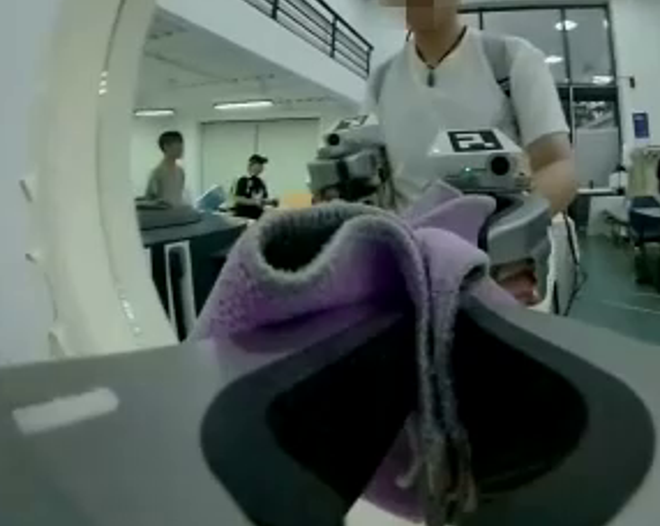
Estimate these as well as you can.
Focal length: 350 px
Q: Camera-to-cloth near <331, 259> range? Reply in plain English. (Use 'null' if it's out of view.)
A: In camera coordinates, the cloth near <331, 259> has a depth of 0.09 meters.
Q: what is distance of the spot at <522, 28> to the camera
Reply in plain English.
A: The camera sees the spot at <522, 28> at a depth of 4.53 meters.
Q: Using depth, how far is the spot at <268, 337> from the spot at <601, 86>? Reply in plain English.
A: The distance from the spot at <268, 337> to the spot at <601, 86> is 6.80 meters.
